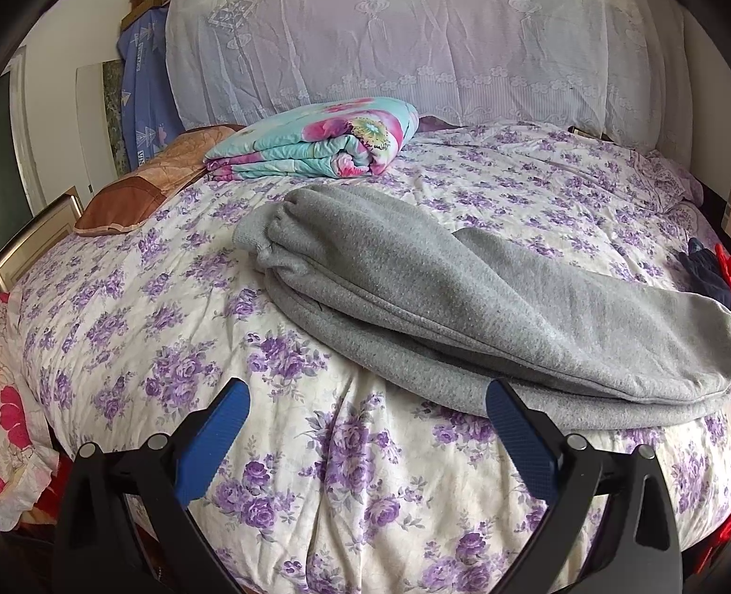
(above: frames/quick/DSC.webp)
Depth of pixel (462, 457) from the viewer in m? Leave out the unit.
0.155

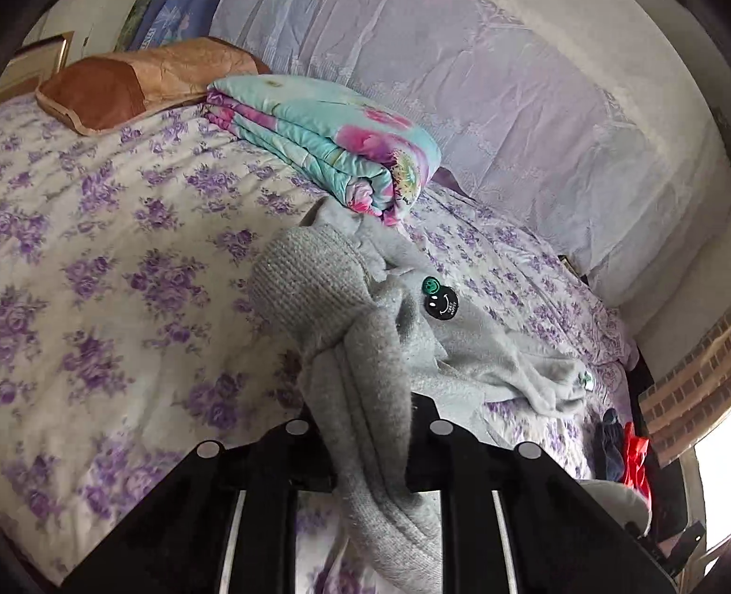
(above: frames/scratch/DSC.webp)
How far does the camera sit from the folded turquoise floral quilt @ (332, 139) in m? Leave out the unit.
0.406

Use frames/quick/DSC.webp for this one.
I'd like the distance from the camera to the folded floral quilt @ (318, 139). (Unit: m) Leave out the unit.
0.496

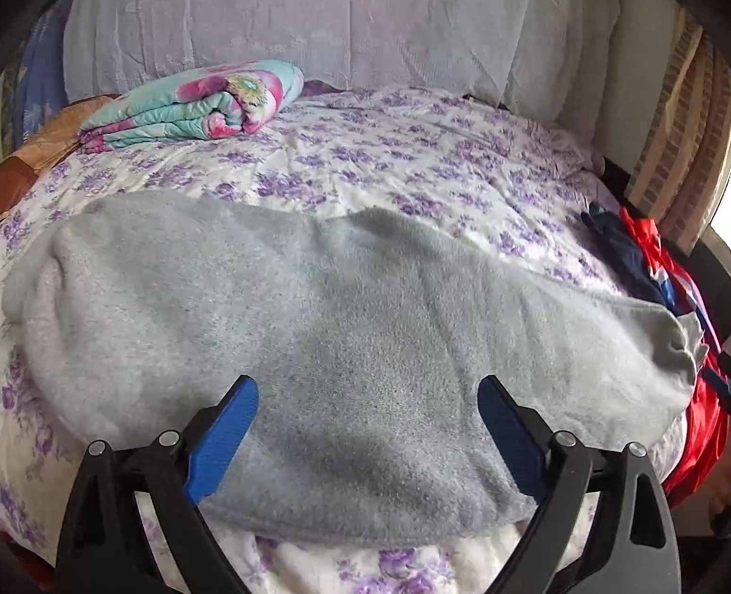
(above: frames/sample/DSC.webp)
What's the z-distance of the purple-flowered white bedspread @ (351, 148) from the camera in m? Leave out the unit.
0.440

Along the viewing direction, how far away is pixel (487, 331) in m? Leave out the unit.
0.172

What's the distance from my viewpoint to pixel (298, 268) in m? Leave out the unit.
0.170

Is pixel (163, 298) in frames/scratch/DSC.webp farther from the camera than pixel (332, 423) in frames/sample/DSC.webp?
Yep.

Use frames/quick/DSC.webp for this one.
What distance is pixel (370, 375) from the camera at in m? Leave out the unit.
0.200

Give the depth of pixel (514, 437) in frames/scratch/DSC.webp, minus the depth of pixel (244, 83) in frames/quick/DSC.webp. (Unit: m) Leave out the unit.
-0.417

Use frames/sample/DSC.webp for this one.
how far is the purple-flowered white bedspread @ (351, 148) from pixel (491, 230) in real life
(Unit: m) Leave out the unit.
0.272

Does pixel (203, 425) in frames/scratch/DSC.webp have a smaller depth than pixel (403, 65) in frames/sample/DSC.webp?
Yep.

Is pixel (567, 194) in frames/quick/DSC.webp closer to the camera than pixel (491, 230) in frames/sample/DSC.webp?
Nope.

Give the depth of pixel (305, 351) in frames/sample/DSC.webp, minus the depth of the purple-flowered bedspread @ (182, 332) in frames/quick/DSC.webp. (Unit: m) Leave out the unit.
-0.092

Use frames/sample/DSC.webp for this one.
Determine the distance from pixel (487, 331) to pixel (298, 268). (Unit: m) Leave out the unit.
0.124

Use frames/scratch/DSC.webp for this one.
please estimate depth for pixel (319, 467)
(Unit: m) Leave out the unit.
0.071

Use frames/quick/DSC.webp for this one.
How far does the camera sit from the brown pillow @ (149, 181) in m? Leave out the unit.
0.486

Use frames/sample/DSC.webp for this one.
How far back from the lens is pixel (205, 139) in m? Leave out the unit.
0.376

